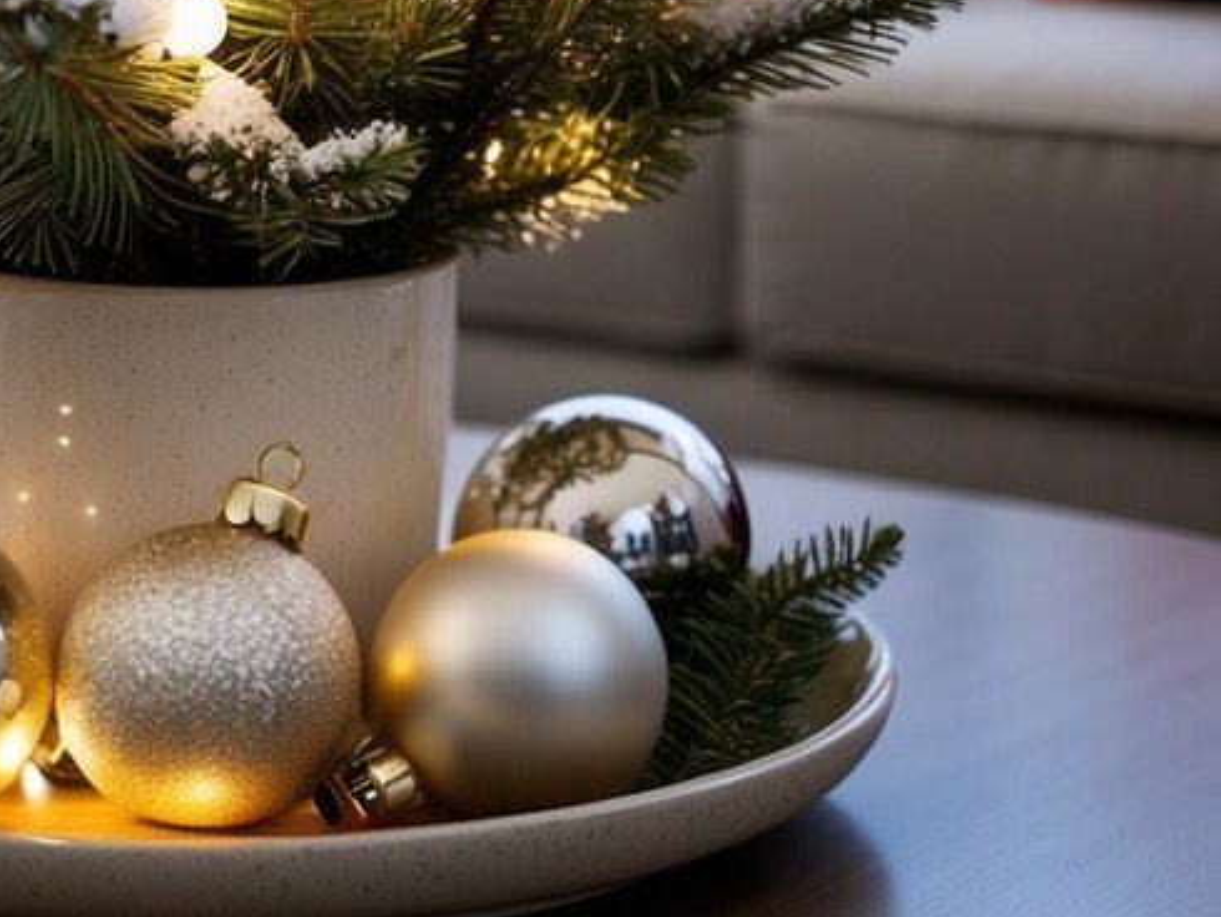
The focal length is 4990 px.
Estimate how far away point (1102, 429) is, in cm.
236.4
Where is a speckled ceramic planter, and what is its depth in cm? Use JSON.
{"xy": [183, 412], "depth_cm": 132.5}
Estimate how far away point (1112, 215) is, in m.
2.334
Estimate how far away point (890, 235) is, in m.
2.432
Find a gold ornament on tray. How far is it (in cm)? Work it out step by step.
Position in the image: (210, 664)
Endpoints: (148, 818), (297, 454)
Size in the image = √((297 − 148)² + (818 − 454)²) = 393 px
Real size ≈ 10.0 cm
Distance from the camera = focal length × real size / size in the image = 4990 × 10.0 / 393 = 127.0 cm
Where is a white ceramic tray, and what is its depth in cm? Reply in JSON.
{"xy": [165, 873], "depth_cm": 121.6}
